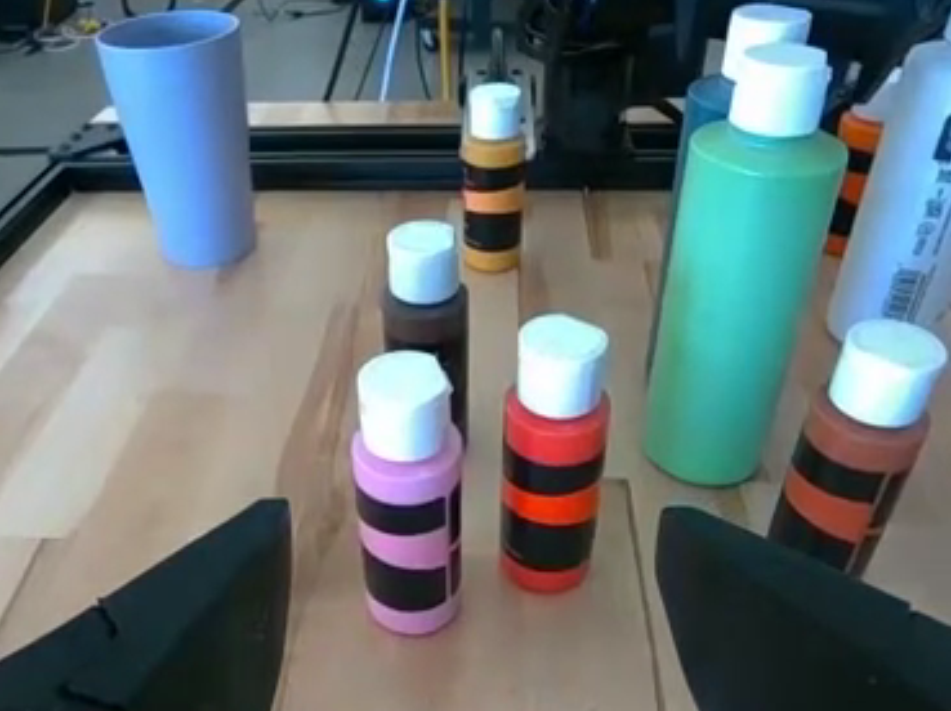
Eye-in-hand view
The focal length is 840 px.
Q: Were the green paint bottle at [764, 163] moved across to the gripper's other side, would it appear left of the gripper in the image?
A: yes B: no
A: A
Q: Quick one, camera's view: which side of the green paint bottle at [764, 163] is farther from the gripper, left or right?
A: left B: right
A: B
